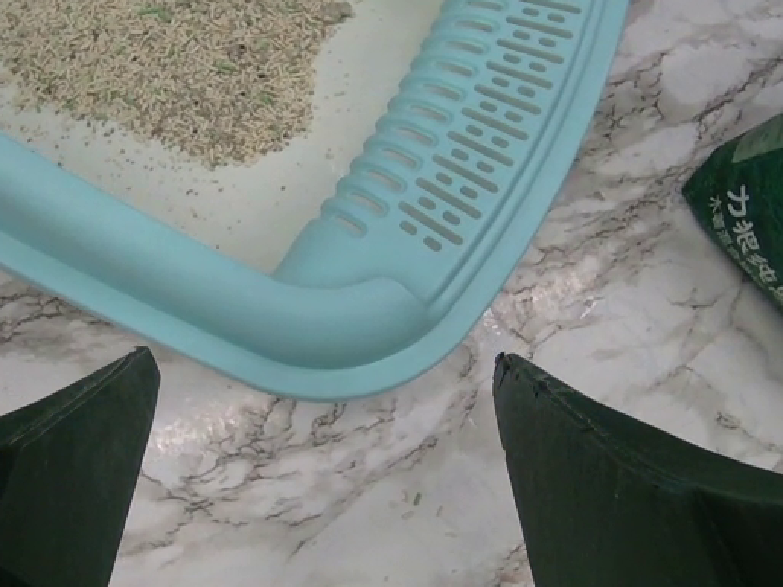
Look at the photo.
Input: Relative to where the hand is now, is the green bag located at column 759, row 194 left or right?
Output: With respect to the fingers, the green bag located at column 759, row 194 is located on the right.
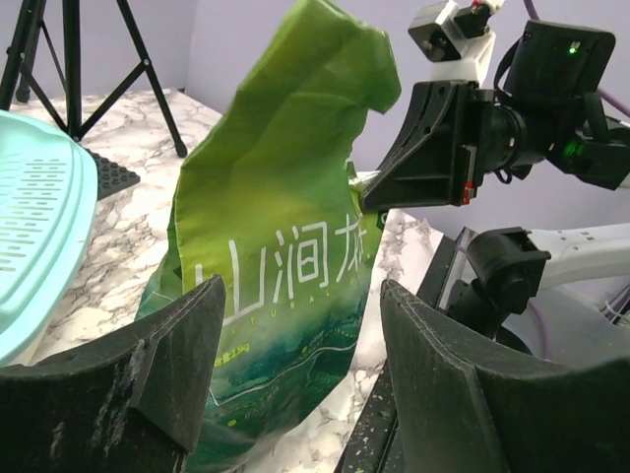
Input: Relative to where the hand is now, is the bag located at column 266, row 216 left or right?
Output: With respect to the fingers, the bag located at column 266, row 216 is located on the left.
